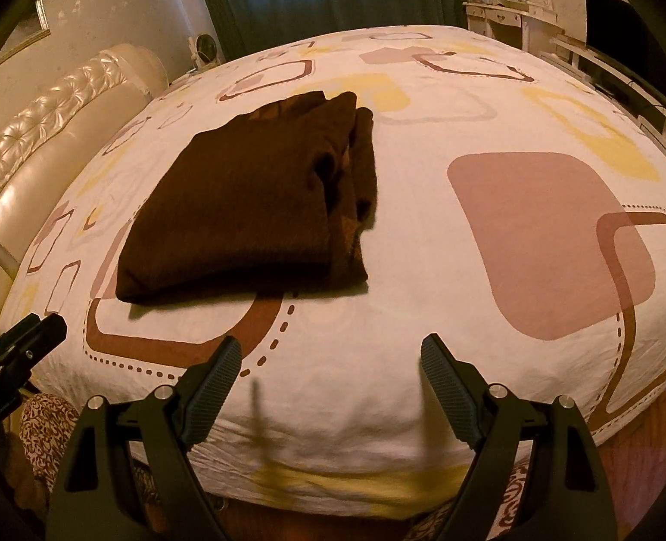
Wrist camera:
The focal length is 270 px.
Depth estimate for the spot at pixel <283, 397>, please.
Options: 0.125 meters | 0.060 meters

0.125 meters

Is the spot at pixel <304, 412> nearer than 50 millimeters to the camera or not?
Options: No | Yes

No

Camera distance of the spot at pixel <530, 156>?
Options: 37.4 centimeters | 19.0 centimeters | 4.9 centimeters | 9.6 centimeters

19.0 centimeters

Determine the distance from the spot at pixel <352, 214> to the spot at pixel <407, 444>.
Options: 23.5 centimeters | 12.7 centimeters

12.7 centimeters

